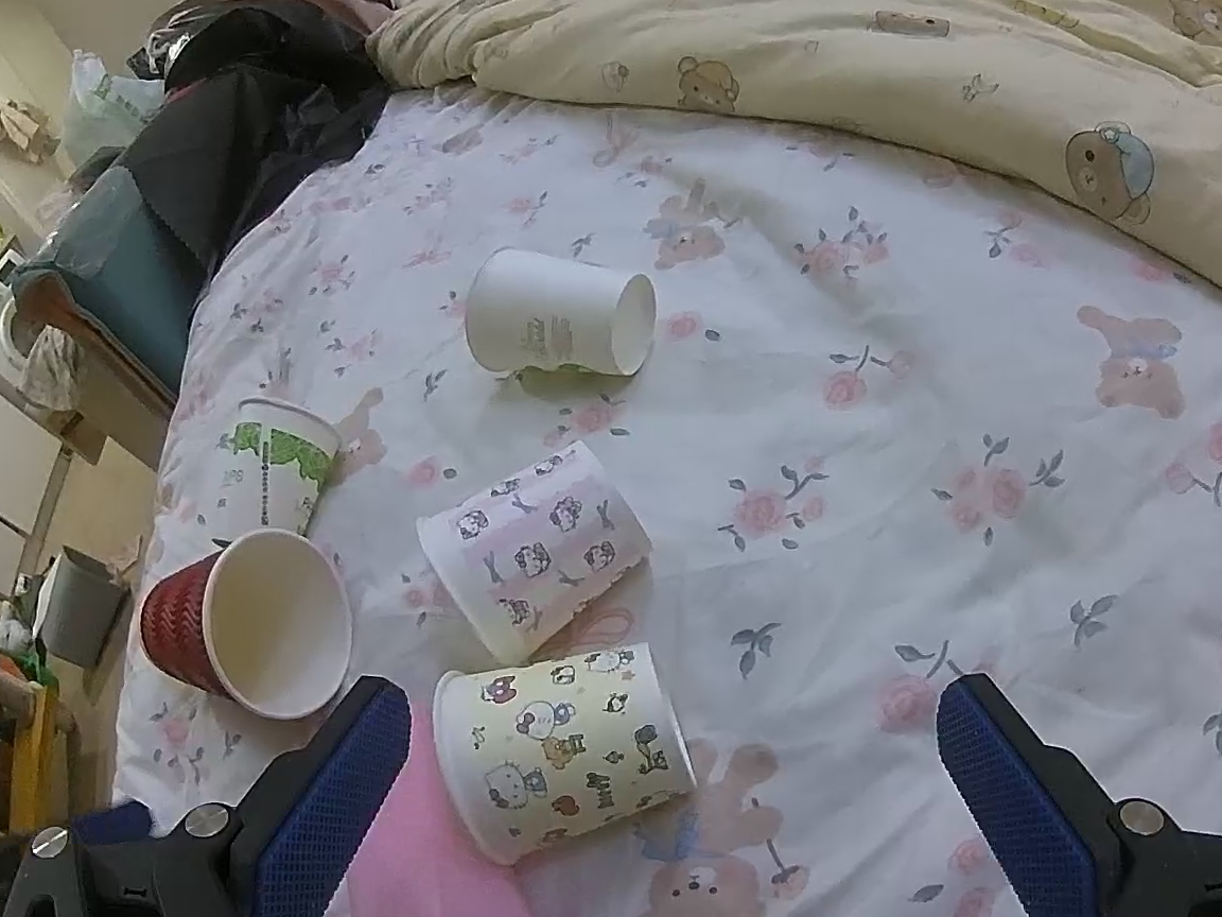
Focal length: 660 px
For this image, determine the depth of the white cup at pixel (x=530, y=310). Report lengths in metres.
0.305 m.
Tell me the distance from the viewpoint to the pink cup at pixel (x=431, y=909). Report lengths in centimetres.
16.0 cm.
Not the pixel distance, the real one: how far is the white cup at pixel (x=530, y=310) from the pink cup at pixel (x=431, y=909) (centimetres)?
26.0 cm.
